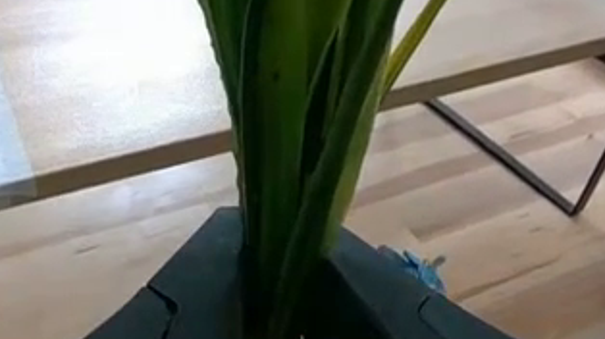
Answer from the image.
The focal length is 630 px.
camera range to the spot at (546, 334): 15 inches
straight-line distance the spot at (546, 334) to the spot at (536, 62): 6 inches
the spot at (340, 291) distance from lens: 3 inches
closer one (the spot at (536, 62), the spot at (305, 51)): the spot at (305, 51)
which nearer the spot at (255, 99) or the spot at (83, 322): the spot at (255, 99)
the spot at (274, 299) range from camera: 4 inches
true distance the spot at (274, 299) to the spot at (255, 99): 1 inch
